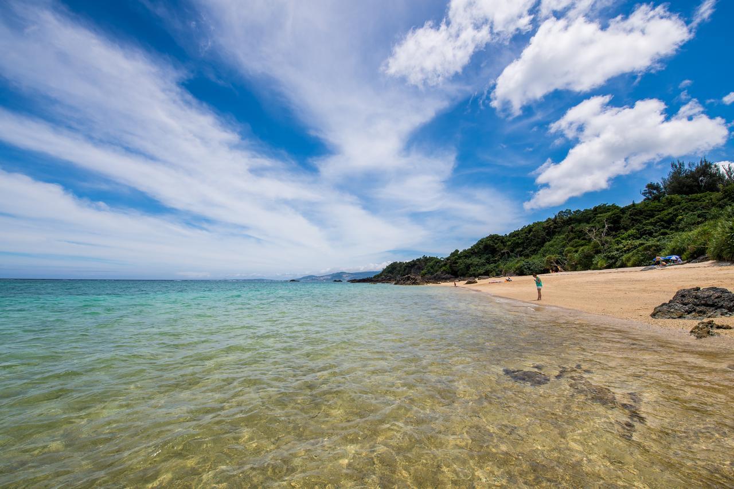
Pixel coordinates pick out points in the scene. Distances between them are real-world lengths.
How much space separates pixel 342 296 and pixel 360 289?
26.7 meters

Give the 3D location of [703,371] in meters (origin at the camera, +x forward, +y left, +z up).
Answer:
(5.17, -6.12, -2.31)

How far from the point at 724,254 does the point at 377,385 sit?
25491 mm

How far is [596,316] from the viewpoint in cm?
1224

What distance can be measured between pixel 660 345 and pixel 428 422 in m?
7.26

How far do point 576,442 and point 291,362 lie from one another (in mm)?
5379

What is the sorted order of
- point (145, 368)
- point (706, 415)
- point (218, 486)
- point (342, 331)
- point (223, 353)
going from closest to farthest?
point (218, 486) < point (706, 415) < point (145, 368) < point (223, 353) < point (342, 331)

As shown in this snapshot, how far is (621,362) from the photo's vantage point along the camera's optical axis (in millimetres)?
6012

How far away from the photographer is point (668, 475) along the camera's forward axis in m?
2.68

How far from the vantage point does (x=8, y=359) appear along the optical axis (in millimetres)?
6641

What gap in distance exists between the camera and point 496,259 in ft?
243

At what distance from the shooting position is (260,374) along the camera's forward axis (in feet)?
19.2

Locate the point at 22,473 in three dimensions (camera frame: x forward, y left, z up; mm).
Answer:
(2906, 3525, -2348)

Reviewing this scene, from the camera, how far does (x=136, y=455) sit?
3.23 m

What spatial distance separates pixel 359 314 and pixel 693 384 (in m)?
12.1

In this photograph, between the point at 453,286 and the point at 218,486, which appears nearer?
the point at 218,486

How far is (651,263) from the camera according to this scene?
2803 centimetres

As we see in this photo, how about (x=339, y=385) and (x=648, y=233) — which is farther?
(x=648, y=233)

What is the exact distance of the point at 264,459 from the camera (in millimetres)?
3141

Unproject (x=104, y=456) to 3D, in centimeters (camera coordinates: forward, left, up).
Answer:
(323, 299, -241)

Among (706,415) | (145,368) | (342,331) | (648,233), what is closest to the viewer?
(706,415)

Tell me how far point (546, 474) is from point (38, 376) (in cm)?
875
